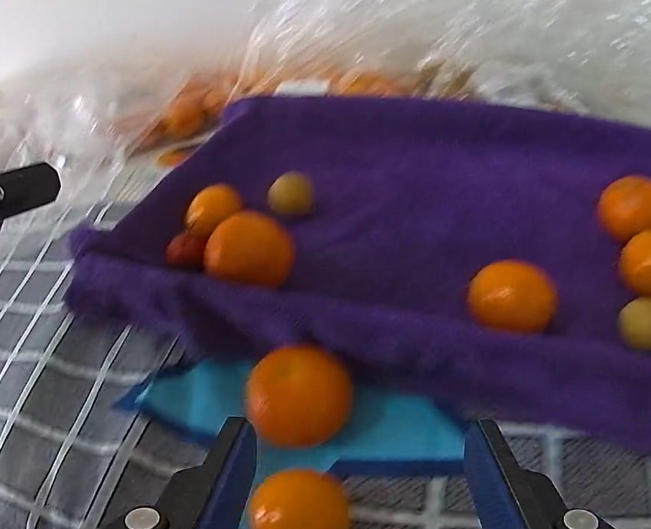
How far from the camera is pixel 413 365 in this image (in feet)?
0.552

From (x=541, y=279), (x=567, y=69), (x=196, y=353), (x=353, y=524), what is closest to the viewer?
(x=353, y=524)

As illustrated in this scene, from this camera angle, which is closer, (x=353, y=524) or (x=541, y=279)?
(x=353, y=524)

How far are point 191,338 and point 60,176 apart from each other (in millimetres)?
262

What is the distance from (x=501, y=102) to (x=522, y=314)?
20.4cm

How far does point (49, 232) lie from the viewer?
13.06 inches

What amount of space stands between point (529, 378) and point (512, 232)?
0.111m

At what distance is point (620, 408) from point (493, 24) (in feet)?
1.092

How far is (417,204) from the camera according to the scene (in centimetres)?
27.3

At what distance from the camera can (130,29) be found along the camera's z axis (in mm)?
488

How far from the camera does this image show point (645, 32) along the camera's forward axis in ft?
0.923

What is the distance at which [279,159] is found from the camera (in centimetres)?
33.3

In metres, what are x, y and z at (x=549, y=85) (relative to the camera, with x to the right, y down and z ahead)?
(0.164, -0.138, 0.307)

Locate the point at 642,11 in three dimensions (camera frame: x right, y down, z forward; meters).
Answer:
(0.239, -0.207, 0.267)

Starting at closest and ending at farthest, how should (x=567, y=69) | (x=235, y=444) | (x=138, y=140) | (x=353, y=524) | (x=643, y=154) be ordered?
(x=235, y=444)
(x=353, y=524)
(x=643, y=154)
(x=567, y=69)
(x=138, y=140)

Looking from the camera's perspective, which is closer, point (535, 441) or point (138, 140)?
point (535, 441)

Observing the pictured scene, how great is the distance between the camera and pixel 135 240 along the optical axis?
253mm

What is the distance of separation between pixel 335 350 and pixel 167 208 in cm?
15.6

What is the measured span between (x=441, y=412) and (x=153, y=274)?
141 millimetres

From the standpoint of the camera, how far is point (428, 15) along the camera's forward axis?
369 millimetres

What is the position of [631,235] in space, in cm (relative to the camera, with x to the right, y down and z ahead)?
(15.8, -1.8, 20.8)

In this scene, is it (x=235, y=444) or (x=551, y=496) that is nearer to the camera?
(x=551, y=496)

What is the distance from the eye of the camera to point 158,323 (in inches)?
8.82
